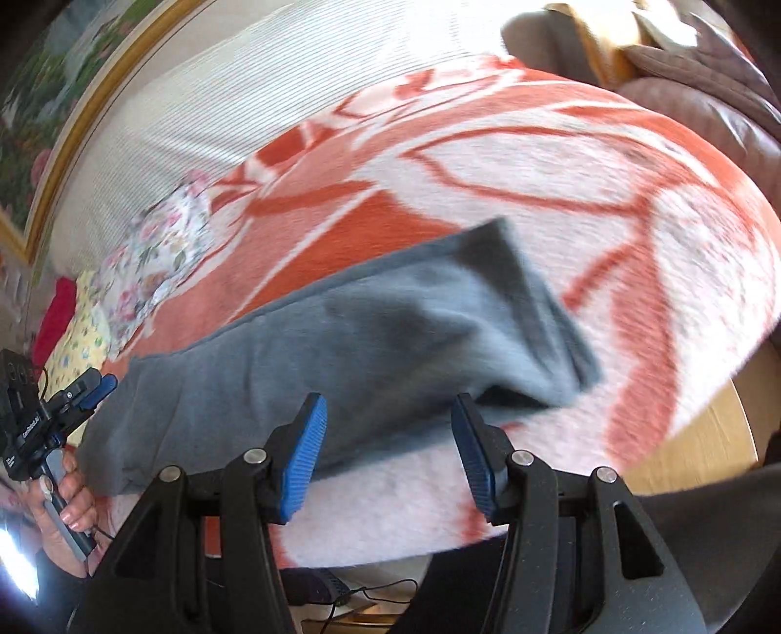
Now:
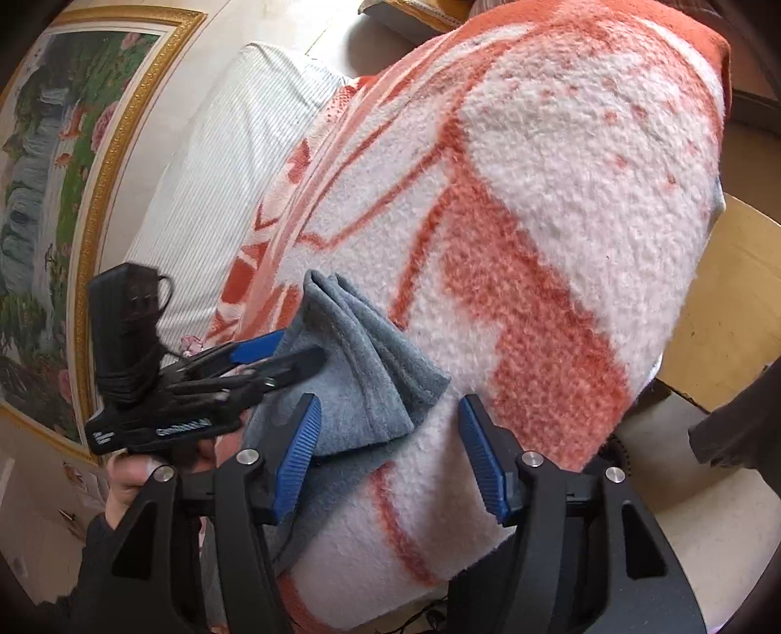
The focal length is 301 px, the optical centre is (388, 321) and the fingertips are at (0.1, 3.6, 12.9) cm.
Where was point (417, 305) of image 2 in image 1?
[586, 311]
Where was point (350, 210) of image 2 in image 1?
[510, 178]
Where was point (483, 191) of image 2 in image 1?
[654, 271]
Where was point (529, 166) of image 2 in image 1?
[686, 281]
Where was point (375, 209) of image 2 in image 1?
[551, 203]
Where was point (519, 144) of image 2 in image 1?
[684, 261]
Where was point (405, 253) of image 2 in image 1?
[584, 265]
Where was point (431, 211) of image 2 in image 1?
[613, 251]
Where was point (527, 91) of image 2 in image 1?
[701, 232]
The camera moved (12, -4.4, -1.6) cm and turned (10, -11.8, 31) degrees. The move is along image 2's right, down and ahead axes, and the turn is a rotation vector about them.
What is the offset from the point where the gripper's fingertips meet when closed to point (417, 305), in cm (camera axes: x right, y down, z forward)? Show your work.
Match in image 1: (586, 311)
Lens distortion: too large to triangulate
Estimated depth ≈ 14.8 cm
Right of the camera = (x − centre x) × depth ÷ focal length = (417 − 388) × 14.8 ÷ 301 = 1.4 cm
Down from the camera = (y − centre y) × depth ÷ focal length = (305 − 321) × 14.8 ÷ 301 = -0.8 cm
Offset = (right, down, depth) − fingertips = (1.4, -0.8, 14.8) − (0.1, 3.6, 12.9) = (1.3, -4.4, 1.9) cm
Between the fingers? no
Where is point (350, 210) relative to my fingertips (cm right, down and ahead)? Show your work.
Match in image 1: (510, 178)
Lens distortion: noticeable, but triangulation still works here
With the camera's turn undone = (510, 178) rotated by (-10, 11.8, -31) degrees = (491, 171)
Disparity in x = 491 − 350 = 141 px
Pixels from centre = 491 − 388 = 103 px
Depth = (focal length × move right − pixels from centre × move ahead) ÷ disparity = (301 × 12 − 103 × (-1.6)) ÷ 141 = (3612 − (-164.8)) ÷ 141 = 3776.8 ÷ 141 = 26.8 cm
Right of the camera ≈ -3.5 cm
Down from the camera ≈ -10.5 cm
Offset = (right, down, depth) − fingertips = (-3.5, -10.5, 26.8) − (0.1, 3.6, 12.9) = (-3.6, -14.1, 13.9) cm
Between the fingers? no
